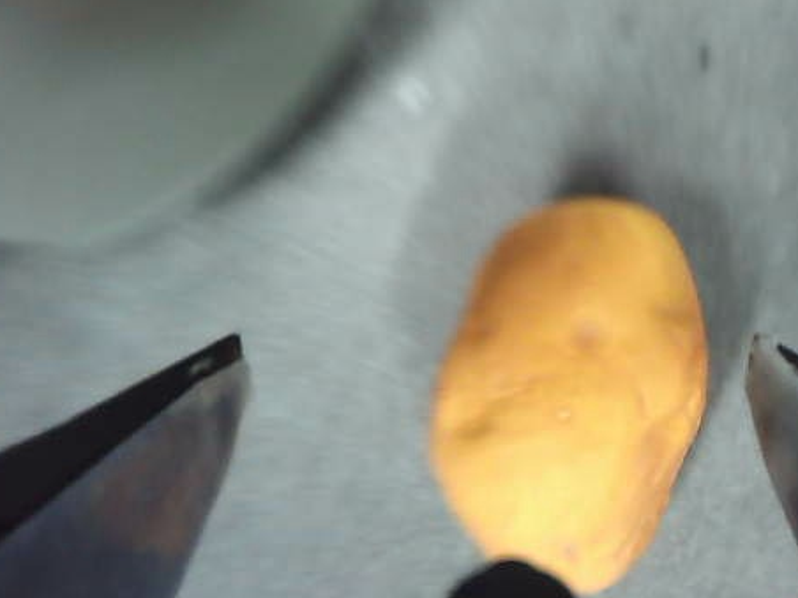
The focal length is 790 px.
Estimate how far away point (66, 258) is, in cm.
25.6
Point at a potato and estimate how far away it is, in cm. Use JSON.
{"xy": [569, 394], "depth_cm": 16.6}
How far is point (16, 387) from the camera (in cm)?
25.3
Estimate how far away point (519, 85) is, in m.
0.241
